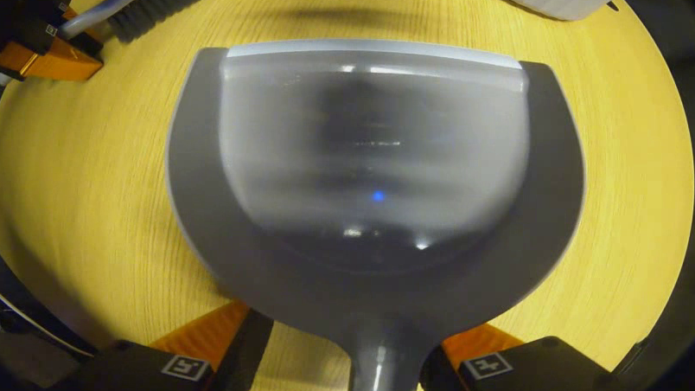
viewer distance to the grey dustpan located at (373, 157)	14cm
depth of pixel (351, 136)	14cm
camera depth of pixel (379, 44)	13cm
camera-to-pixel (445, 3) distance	15cm
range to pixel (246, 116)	14cm
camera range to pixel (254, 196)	14cm
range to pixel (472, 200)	14cm
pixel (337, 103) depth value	14cm
